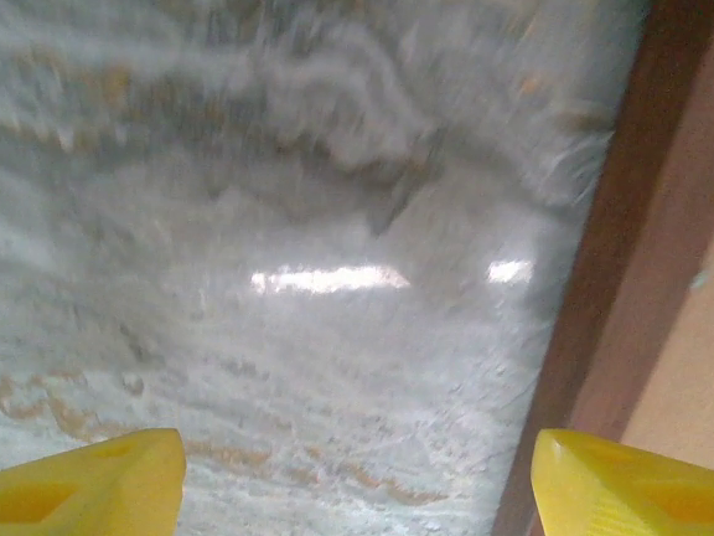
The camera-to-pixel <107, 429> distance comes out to 0.111m.
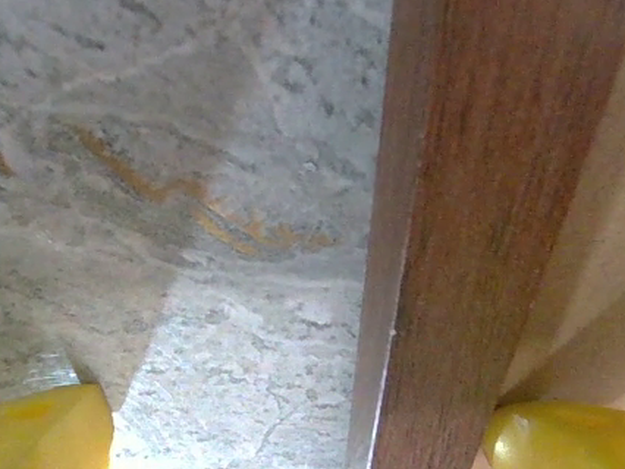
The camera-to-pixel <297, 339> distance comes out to 0.082m.
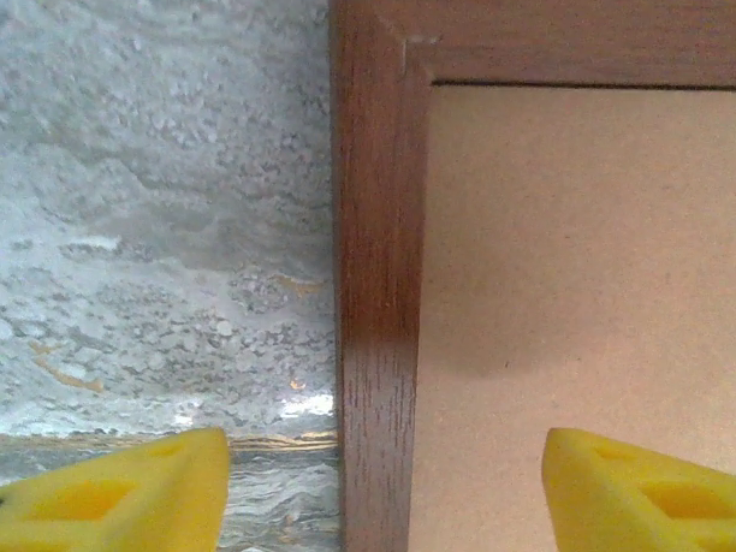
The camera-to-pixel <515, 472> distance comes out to 0.119m.
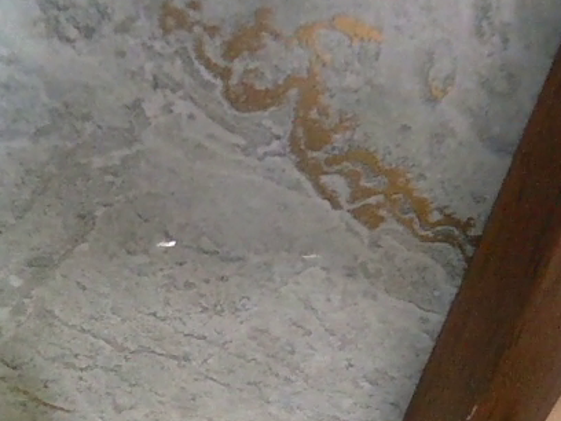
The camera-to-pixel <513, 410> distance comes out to 0.086m.
